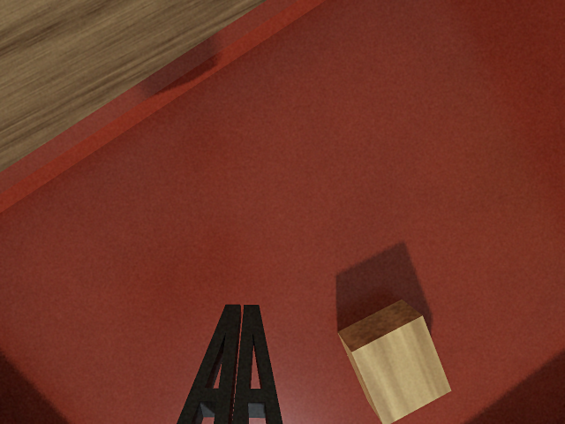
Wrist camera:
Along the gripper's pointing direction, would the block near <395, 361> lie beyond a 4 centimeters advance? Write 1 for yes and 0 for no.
0
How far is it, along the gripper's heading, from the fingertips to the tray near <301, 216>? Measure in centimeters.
approx. 6.7 centimeters
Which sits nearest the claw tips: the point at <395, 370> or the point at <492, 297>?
the point at <395, 370>
